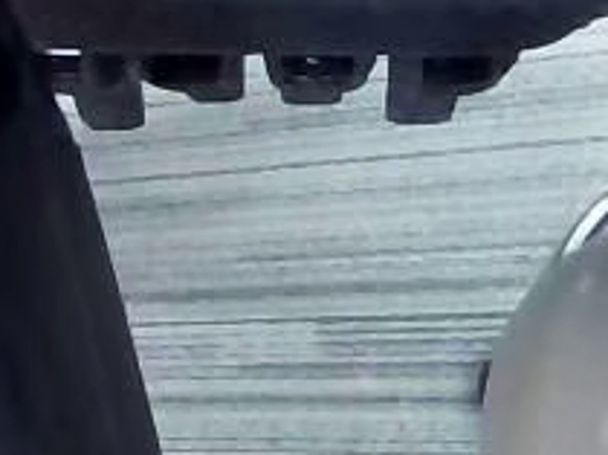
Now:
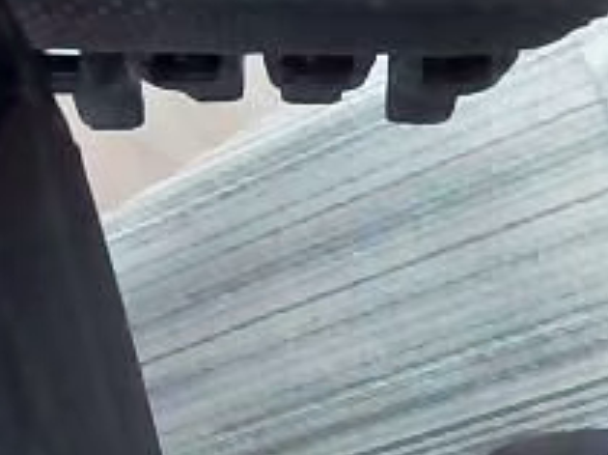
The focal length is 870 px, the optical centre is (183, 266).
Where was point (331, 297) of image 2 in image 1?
[393, 161]
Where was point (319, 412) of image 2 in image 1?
[348, 268]
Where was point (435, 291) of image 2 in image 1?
[500, 182]
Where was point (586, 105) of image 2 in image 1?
out of view
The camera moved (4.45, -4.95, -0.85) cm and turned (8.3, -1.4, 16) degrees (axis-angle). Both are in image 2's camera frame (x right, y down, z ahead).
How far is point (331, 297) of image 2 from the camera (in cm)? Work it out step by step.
Match in image 1: (393, 161)
Lens distortion: small
With the camera's turn undone = (393, 161) rotated by (-8.3, 1.4, -16) degrees = (393, 229)
Disparity in y = 229 - 297 = -68 px
Pixels from centre = 229 - 266 = -37 px
Depth = (focal length * move down - pixels from centre * move ahead) / disparity = (870 * (-4.95) - (-37) * (-0.85)) / (-68) = (-4306.5 - 31.45) / (-68) = -4337.95 / (-68) = 63.8 cm
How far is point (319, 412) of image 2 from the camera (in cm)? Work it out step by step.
Match in image 1: (348, 268)
Lens distortion: small
With the camera's turn undone = (348, 268) rotated by (-8.3, 1.4, -16) degrees = (383, 344)
Disparity in y = 344 - 412 = -68 px
Pixels from centre = 344 - 266 = 78 px
Depth = (focal length * move down - pixels from centre * move ahead) / disparity = (870 * (-4.95) - 78 * (-0.85)) / (-68) = (-4306.5 - (-66.3)) / (-68) = -4240.2 / (-68) = 62.4 cm
